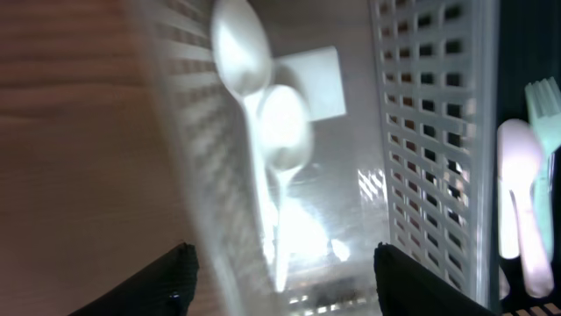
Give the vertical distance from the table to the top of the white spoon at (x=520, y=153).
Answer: 1.6 centimetres.
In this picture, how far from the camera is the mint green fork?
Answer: 19.4 centimetres.
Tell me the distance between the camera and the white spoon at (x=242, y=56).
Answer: 17.9 centimetres.
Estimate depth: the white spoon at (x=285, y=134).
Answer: 19.6 centimetres.
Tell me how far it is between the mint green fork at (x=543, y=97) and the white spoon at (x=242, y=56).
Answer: 20.7 centimetres.
